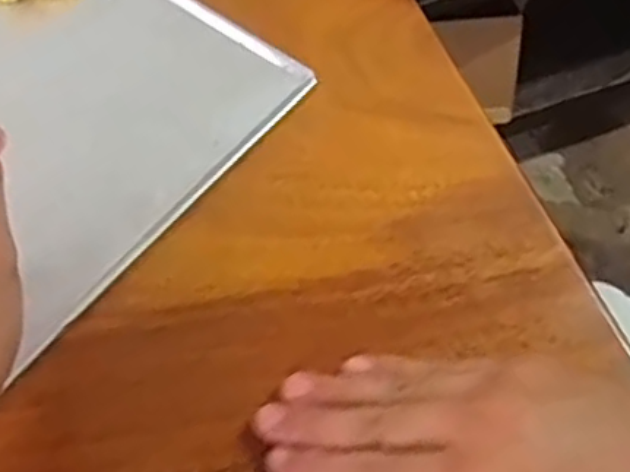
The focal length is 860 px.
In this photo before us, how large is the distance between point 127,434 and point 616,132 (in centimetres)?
119.2

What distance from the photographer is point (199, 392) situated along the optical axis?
394 mm

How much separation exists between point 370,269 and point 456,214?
0.06 metres

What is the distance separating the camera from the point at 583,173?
1.35 metres

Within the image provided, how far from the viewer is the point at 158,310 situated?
16.23 inches

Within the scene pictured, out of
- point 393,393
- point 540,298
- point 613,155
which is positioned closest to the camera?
point 393,393

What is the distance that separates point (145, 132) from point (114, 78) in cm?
4.2

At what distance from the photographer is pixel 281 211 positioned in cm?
43.7

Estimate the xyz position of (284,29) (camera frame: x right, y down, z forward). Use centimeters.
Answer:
(-1.8, -12.1, 49.3)

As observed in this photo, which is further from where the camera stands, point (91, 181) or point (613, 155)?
point (613, 155)

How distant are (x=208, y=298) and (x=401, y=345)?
0.09 meters

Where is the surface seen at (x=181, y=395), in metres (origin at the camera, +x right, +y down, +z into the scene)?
(-0.060, 0.071, 0.394)

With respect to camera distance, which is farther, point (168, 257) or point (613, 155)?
point (613, 155)

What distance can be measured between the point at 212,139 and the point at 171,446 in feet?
0.55

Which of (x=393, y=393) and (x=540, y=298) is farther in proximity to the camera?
(x=540, y=298)

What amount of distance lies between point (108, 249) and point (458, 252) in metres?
0.17

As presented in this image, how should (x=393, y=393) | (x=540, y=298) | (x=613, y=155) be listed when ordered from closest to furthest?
1. (x=393, y=393)
2. (x=540, y=298)
3. (x=613, y=155)

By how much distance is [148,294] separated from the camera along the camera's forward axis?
418 mm

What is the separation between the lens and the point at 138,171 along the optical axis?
45.9cm

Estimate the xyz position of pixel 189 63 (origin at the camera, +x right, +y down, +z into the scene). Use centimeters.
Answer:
(-7.3, -10.0, 48.8)

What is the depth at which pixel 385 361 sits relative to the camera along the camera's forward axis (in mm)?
391

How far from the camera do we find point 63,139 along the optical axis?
1.523ft

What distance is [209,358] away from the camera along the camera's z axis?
40.1 cm
